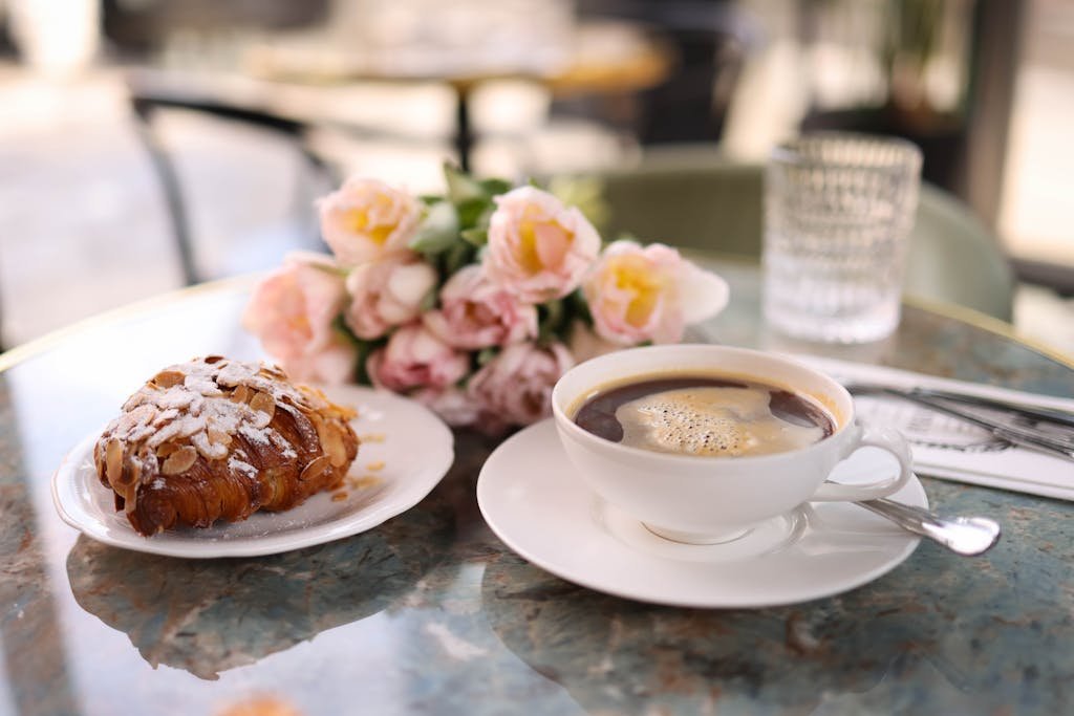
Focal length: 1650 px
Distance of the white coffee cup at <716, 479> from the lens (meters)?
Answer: ~0.562 m
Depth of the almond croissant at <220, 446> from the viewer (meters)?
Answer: ~0.611 m
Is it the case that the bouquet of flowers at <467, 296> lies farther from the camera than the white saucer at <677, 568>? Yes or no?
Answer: yes
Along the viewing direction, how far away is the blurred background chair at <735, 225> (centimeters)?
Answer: ~120.2 cm
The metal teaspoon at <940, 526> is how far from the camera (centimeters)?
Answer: ~59.6 cm
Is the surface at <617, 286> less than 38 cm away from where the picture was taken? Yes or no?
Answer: no
